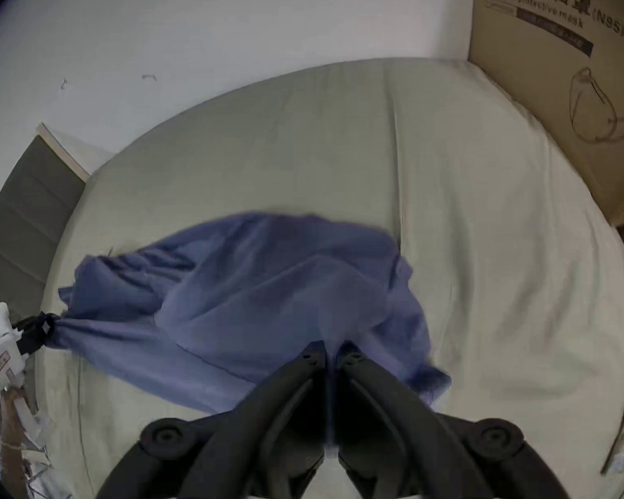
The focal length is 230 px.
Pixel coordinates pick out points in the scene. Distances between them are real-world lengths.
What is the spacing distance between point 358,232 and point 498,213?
0.163 m

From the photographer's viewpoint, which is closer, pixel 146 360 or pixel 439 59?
pixel 146 360

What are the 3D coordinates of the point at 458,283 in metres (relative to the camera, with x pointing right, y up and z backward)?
(0.131, -0.031, -0.179)

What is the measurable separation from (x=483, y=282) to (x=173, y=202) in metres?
0.432

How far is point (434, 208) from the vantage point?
219 millimetres

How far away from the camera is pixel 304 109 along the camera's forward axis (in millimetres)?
368

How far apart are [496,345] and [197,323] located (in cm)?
28.0

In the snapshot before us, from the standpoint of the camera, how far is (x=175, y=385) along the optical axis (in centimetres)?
18.6

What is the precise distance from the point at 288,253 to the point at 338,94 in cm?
34.0

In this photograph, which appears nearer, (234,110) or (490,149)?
(490,149)

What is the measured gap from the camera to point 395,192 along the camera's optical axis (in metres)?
0.239

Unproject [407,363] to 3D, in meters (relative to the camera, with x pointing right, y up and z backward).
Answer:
(0.073, -0.090, -0.156)

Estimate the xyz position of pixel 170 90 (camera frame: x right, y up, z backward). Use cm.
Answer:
(-43.8, 47.3, -50.3)

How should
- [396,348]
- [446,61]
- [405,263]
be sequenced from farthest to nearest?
1. [446,61]
2. [405,263]
3. [396,348]

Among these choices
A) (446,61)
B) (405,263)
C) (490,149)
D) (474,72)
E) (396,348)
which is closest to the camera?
(396,348)

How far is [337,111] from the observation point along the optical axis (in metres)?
0.343

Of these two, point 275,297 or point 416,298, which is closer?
point 416,298

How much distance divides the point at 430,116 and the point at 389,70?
226 mm

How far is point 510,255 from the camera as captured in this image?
17.4 centimetres

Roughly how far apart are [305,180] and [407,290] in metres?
0.177

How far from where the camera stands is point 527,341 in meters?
0.135

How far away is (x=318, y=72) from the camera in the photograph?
1.497 ft

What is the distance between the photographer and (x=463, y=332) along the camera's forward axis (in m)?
0.159
